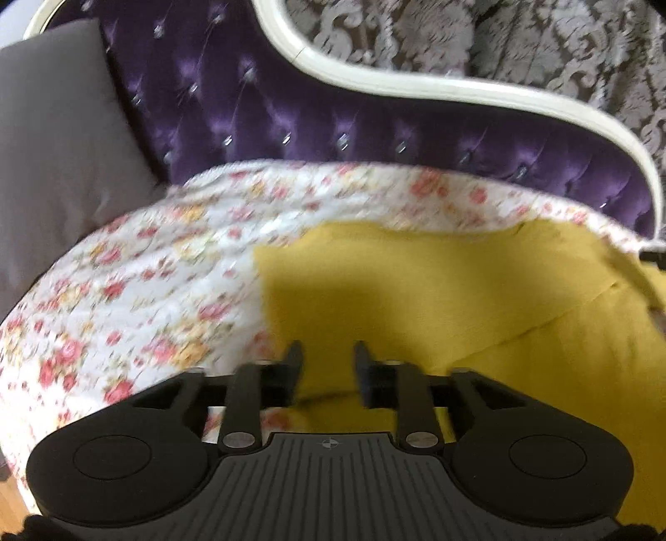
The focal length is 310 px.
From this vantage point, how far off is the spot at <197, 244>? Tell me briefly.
It's 28.8 centimetres away.
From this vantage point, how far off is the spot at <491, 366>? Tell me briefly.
It's 18.3 centimetres away.
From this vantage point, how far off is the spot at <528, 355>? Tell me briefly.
It's 18.8 centimetres away.
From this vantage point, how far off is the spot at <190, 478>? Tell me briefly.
It's 4.6 centimetres away.
